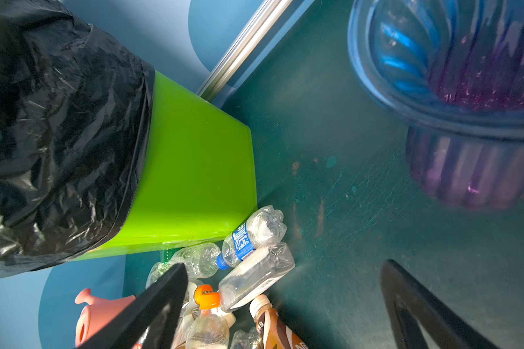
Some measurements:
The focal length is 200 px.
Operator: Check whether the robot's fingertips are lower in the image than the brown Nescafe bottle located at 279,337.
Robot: no
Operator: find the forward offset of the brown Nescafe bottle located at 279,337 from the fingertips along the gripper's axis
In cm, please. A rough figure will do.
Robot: 7
